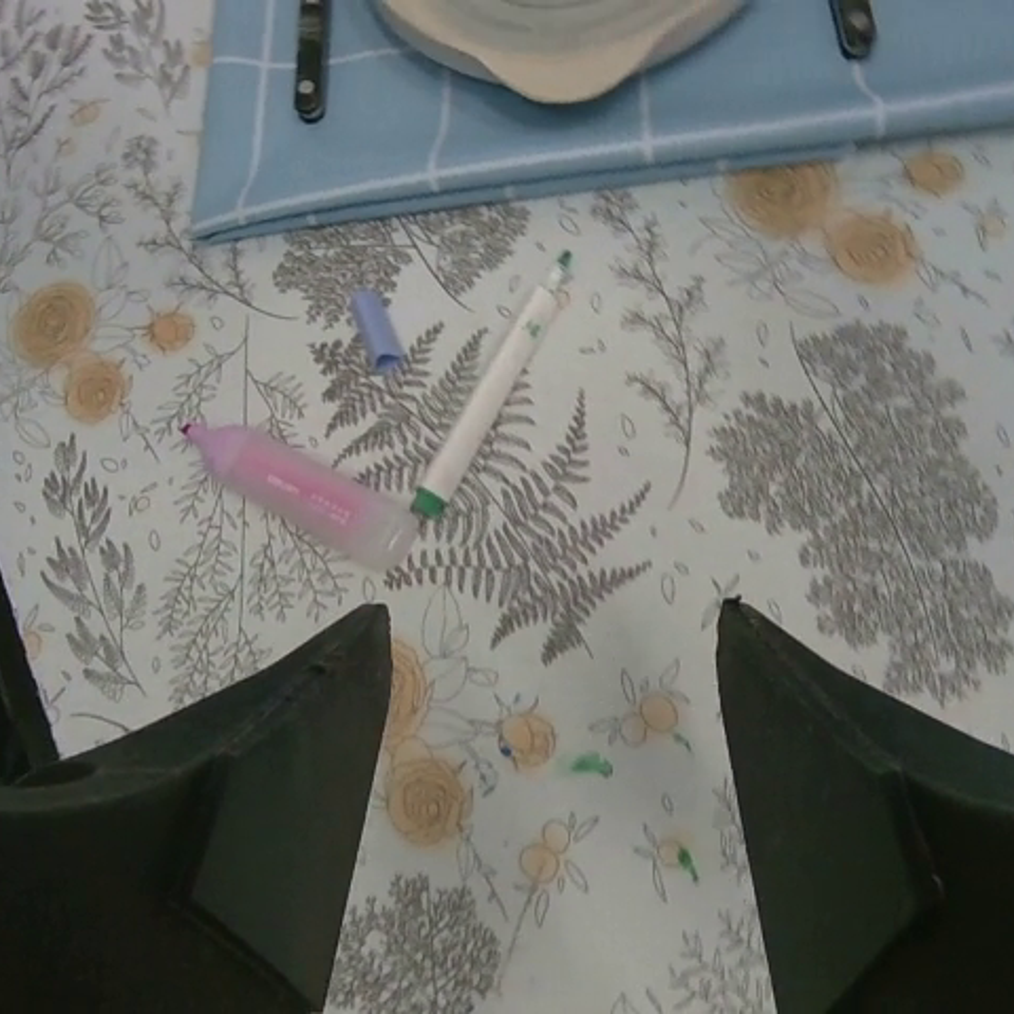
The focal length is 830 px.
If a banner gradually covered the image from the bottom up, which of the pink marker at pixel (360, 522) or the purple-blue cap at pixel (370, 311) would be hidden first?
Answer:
The pink marker
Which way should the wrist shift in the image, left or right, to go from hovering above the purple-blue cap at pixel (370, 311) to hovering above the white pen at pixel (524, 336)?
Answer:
Right
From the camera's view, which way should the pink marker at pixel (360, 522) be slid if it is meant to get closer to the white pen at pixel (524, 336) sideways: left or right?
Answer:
Right
